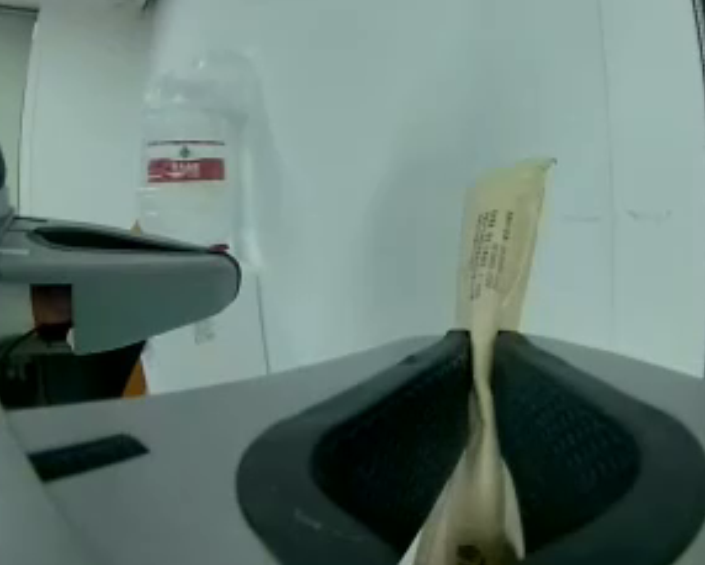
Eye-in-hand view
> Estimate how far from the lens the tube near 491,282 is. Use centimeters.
11.5 cm from the camera.
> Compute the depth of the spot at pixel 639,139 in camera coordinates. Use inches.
Depth: 10.0 in.
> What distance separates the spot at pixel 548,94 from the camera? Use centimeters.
31.7 cm or so.
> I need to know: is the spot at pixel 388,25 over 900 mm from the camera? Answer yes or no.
no
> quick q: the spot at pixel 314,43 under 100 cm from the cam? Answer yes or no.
yes
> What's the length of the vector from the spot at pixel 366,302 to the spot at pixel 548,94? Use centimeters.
About 44.9 cm.
